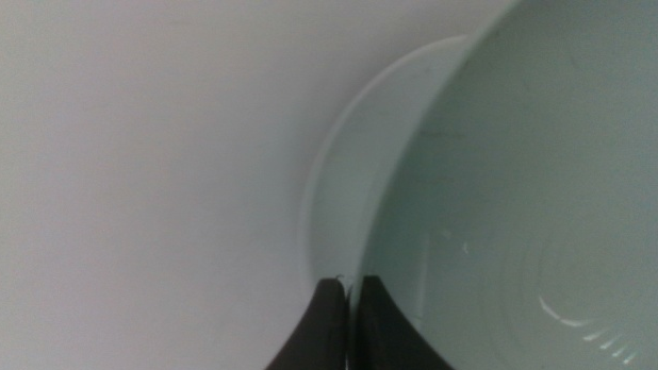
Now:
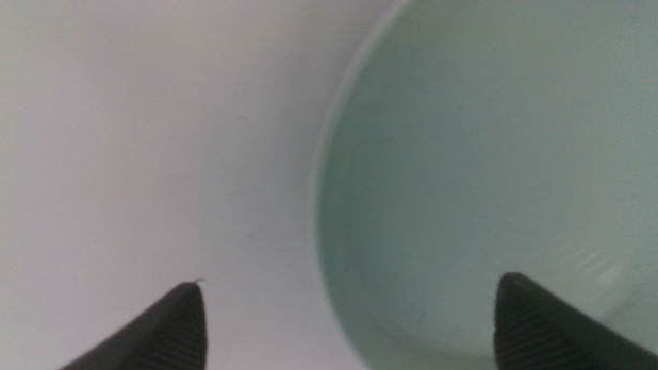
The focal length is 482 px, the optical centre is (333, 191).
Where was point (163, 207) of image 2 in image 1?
[212, 202]
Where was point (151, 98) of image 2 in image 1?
[215, 124]
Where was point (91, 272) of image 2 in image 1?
[154, 246]
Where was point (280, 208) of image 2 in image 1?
[295, 211]
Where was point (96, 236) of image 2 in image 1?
[162, 219]
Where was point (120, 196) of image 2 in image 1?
[184, 191]
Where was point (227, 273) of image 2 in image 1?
[251, 257]
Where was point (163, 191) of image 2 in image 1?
[214, 191]
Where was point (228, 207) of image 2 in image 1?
[258, 207]
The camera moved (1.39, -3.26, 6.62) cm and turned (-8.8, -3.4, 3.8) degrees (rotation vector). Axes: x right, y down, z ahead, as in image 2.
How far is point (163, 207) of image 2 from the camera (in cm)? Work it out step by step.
Match in image 1: (212, 202)
Lens distortion: small
Corrected for the turn = (212, 202) rotated by (8.8, 3.4, -3.8) degrees = (240, 135)
Parallax in x = 240 − 163 = 77 px
Pixels from centre = 240 − 333 = -93 px
Depth = (focal length × move right − pixels from centre × move ahead) ÷ parallax = (482 × 1.39 − (-93) × 6.62) ÷ 77 = (669.98 − (-615.66)) ÷ 77 = 1285.64 ÷ 77 = 16.7 cm
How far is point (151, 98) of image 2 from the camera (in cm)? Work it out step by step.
Match in image 1: (215, 124)
Lens distortion: small
Corrected for the turn = (215, 124) rotated by (8.8, 3.4, -3.8) degrees = (235, 55)
Parallax in x = 235 − 151 = 84 px
Pixels from centre = 235 − 333 = -98 px
Depth = (focal length × move right − pixels from centre × move ahead) ÷ parallax = (482 × 1.39 − (-98) × 6.62) ÷ 84 = (669.98 − (-648.76)) ÷ 84 = 1318.74 ÷ 84 = 15.7 cm
